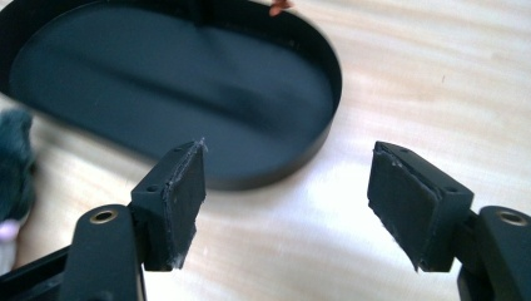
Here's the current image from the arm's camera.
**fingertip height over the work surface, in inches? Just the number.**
2.7

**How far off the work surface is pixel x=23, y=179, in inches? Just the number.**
0.8

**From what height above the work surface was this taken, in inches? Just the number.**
6.8

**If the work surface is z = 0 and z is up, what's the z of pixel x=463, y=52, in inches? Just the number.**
0.0

